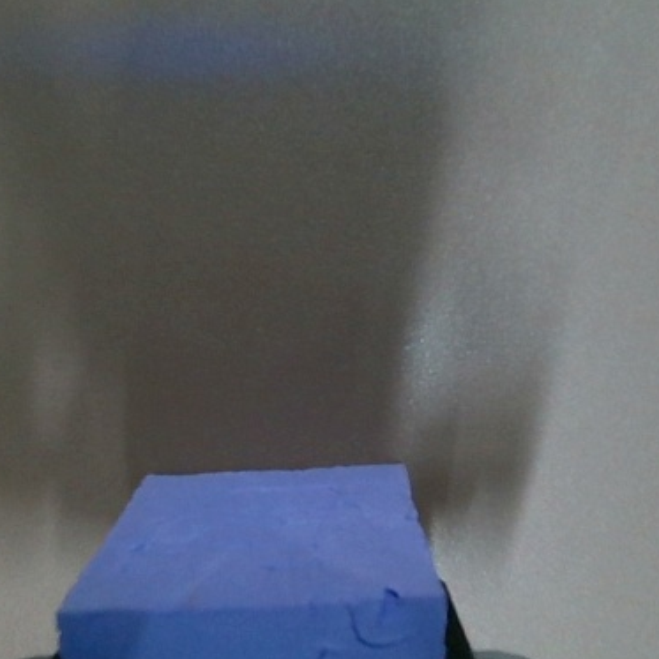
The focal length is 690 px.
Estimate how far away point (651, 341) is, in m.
0.155
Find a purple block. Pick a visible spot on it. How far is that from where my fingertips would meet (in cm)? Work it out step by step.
Where the fingertips would meet: pixel (275, 608), depth ≈ 16.4 cm
Purple block: pixel (251, 622), depth ≈ 10.5 cm
Forward = object depth − fingertip depth = 10.5 − 16.4 = -5.9 cm
Right of the fingertips ≈ 0.0 cm
Down from the fingertips ≈ -1.9 cm
Distance = √(forward² + right² + down²) = √((-5.9)² + 0.0² + (-1.9)²) = 6.2 cm
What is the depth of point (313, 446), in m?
0.160
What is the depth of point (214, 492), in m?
0.148
